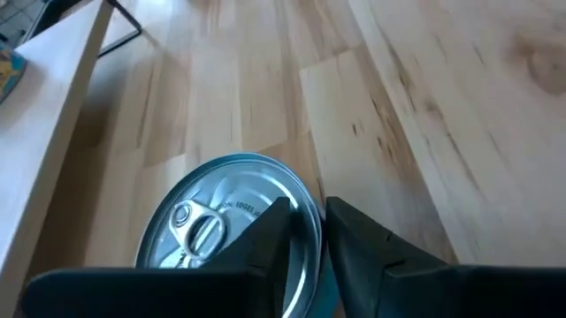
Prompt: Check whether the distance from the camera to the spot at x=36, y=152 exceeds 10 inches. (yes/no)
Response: no

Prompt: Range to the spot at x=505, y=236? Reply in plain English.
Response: Roughly 4.1 inches.

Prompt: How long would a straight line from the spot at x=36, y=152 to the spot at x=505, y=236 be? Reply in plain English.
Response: I'd say 10.2 inches.

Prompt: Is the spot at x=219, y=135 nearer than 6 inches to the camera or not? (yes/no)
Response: no

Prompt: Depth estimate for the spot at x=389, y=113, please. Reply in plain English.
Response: I'd estimate 5.7 inches.

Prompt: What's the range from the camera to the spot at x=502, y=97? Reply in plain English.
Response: It's about 4.9 inches away.

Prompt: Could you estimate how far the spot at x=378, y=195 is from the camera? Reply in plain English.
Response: Estimated at 5.1 inches.

